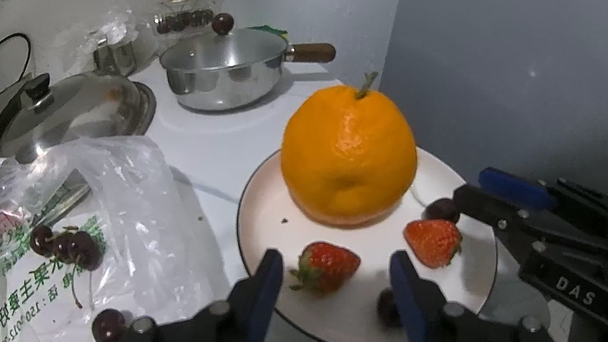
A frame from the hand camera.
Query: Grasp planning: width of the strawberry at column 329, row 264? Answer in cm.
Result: roughly 3 cm
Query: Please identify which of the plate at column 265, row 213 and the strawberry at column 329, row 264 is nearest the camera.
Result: I'd say the strawberry.
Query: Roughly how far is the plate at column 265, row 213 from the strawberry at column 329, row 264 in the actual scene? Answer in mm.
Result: I'd say 70 mm.
